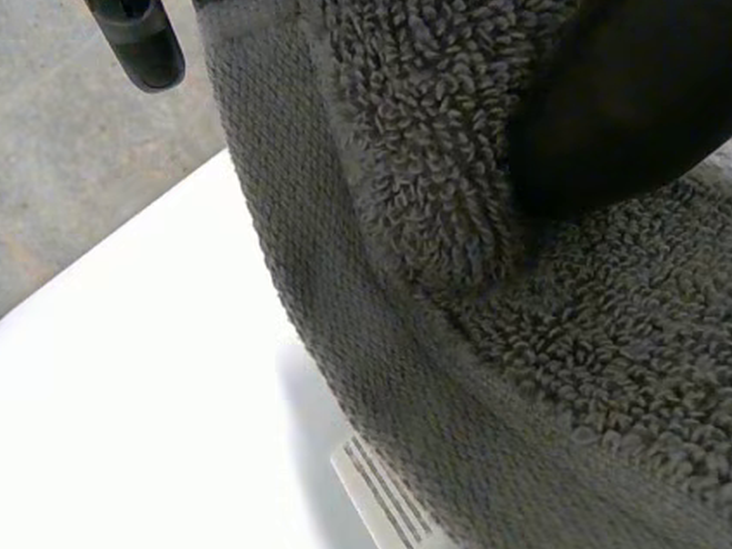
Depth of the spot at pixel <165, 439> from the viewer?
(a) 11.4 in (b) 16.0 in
(a) 11.4 in
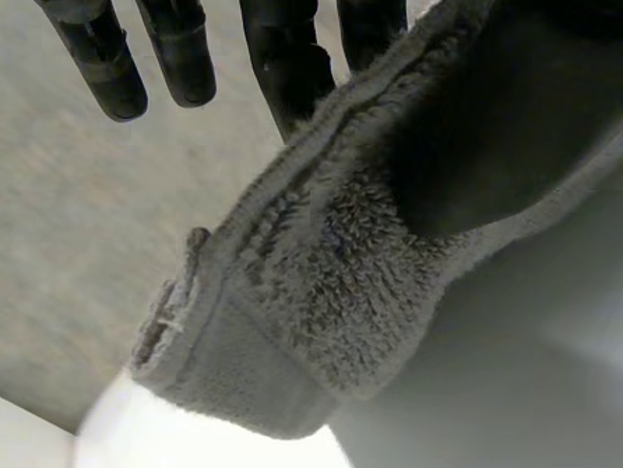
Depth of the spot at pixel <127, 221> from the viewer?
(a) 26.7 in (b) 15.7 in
(a) 26.7 in
